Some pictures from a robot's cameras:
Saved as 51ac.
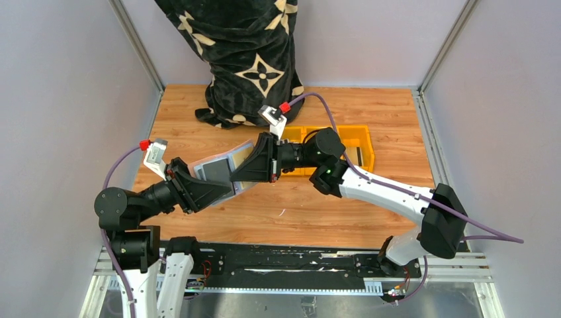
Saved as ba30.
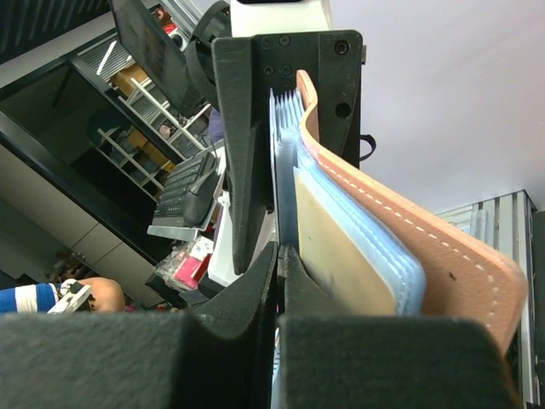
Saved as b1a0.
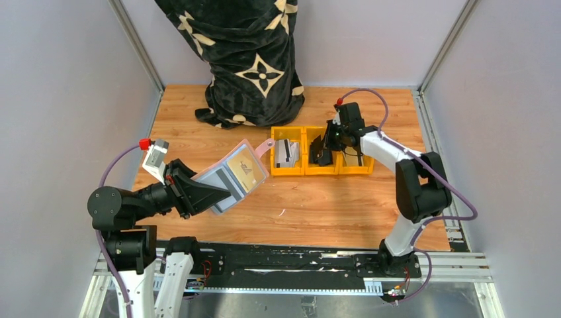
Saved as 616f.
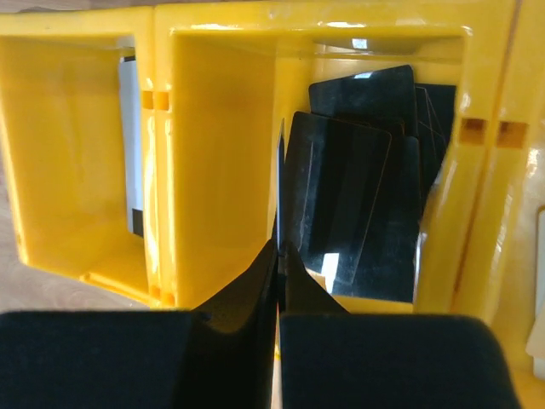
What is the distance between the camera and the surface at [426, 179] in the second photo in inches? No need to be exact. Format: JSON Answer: {"result_in": 27}
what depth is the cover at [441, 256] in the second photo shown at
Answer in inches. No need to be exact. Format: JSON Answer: {"result_in": 3}
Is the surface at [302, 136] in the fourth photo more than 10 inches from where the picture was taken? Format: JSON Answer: {"result": false}
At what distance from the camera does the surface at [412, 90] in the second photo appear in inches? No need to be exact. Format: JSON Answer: {"result_in": 23}
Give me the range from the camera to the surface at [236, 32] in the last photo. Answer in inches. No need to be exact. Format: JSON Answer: {"result_in": 5}
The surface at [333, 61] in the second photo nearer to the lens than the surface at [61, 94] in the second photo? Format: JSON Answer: {"result": true}
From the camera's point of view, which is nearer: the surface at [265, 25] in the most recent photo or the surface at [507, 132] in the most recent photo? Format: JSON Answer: {"result": "surface at [507, 132] in the most recent photo"}
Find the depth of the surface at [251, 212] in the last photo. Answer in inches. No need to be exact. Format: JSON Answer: {"result_in": 8}
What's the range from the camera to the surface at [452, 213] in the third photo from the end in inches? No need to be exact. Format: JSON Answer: {"result_in": 27}
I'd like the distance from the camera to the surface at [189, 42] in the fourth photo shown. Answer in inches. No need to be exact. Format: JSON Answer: {"result_in": 6}
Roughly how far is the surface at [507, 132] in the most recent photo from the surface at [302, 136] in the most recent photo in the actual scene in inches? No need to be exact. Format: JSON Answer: {"result_in": 4}
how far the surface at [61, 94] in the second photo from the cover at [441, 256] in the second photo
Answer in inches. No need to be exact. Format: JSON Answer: {"result_in": 193}
